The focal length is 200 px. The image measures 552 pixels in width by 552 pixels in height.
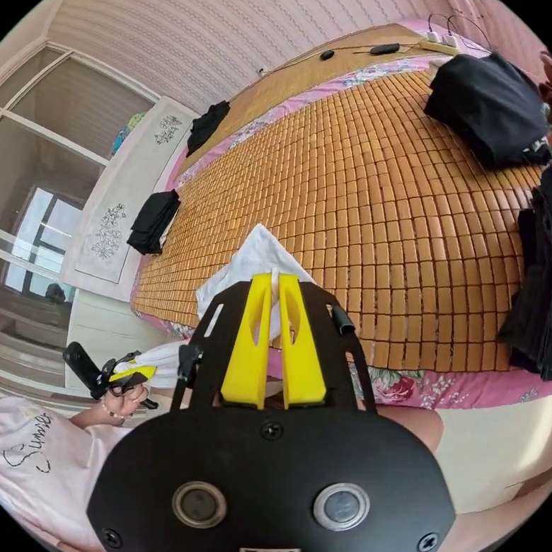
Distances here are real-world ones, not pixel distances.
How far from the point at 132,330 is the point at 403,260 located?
1.712m

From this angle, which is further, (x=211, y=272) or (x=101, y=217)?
(x=101, y=217)

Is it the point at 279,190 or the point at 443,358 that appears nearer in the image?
the point at 443,358

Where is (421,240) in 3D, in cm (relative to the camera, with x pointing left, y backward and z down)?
(-22.7, -25.9, -5.5)

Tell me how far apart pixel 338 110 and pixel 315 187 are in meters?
0.322

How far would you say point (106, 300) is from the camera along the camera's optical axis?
1.112 meters

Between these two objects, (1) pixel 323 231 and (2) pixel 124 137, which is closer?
(1) pixel 323 231

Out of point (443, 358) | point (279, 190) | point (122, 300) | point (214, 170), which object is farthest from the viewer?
point (122, 300)

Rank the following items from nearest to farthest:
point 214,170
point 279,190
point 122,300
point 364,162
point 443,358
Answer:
point 443,358 < point 364,162 < point 279,190 < point 214,170 < point 122,300

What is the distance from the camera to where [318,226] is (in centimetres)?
38.5

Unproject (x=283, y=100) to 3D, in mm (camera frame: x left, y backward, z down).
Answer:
(-35, -705, -799)

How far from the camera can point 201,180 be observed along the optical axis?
91.2 cm

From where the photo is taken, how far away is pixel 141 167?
1.185 meters

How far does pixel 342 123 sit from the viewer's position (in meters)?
0.437

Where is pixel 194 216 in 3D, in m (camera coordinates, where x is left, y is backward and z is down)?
(0.353, -0.797, -0.258)

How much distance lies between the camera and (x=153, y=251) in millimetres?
902

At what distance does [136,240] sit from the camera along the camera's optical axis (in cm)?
84.4

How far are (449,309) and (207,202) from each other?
82.5 cm

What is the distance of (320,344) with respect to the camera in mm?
75

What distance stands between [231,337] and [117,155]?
1770mm

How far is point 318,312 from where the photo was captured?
8.9 cm

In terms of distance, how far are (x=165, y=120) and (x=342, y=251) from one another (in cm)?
196.2

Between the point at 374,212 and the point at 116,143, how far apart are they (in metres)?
2.157
